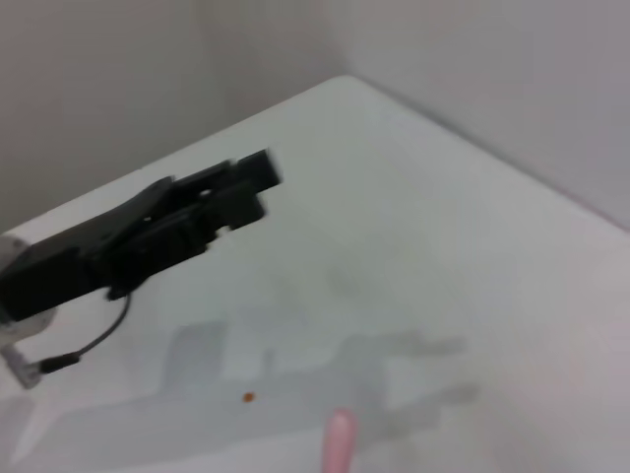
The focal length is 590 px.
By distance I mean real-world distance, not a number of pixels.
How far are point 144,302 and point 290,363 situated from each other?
172 millimetres

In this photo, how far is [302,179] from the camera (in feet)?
2.013

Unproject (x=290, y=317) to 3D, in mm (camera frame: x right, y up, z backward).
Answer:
(-24, -63, -469)

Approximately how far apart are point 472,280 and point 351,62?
39.3 cm

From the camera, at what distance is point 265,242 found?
550mm

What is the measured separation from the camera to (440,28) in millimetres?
548

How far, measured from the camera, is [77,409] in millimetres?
461

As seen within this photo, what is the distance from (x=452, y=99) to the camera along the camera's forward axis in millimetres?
588

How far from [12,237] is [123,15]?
2.139 feet

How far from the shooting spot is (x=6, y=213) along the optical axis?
97.9 cm

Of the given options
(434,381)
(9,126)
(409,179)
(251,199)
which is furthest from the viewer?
(9,126)

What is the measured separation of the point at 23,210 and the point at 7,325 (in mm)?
741

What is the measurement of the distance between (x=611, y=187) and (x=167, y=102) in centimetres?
75.8

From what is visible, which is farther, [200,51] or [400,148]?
[200,51]

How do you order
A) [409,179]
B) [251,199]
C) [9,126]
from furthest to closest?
[9,126] → [409,179] → [251,199]

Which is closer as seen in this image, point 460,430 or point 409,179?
point 460,430

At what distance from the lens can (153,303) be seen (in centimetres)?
53.0

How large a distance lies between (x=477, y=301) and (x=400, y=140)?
0.790ft

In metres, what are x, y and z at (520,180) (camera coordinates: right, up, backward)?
(0.170, 0.049, -0.515)

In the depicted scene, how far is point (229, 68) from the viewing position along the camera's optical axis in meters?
1.013

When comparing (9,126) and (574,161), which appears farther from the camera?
(9,126)

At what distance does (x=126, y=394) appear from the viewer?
1.501 ft

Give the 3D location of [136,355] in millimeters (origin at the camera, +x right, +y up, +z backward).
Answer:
(-151, -95, -487)
